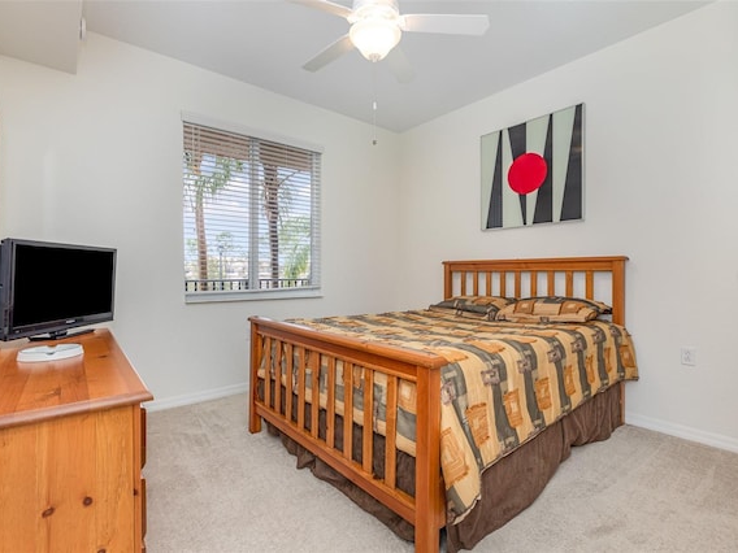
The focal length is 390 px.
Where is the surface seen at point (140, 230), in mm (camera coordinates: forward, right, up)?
(2810, -1653, 333)

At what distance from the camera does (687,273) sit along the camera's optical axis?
2447 mm

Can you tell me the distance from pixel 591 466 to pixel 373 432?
1309 mm

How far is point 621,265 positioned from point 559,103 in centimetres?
136

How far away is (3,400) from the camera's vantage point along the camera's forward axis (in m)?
0.95

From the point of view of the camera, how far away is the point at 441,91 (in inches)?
136

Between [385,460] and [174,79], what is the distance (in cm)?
305

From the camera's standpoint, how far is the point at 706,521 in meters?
1.63

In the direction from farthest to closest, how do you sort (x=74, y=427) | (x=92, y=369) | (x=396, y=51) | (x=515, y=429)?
1. (x=396, y=51)
2. (x=515, y=429)
3. (x=92, y=369)
4. (x=74, y=427)

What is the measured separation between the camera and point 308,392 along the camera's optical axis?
6.61 feet

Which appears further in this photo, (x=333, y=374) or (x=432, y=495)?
(x=333, y=374)

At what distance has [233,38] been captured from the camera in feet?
8.77

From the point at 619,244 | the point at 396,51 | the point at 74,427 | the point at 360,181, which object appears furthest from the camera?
the point at 360,181

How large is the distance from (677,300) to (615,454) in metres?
1.07

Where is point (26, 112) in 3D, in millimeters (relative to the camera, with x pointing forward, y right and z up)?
(2389, -2111, 1012)

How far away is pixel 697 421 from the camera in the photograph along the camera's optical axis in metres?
2.42

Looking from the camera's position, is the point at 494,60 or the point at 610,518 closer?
the point at 610,518

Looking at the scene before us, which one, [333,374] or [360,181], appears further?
[360,181]

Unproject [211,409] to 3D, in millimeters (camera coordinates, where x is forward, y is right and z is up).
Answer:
(2901, -1181, -996)

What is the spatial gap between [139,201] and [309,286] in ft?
5.24

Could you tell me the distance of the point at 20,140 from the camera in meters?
2.37

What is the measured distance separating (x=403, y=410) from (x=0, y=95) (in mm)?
2934

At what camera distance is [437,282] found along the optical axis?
4.03 metres
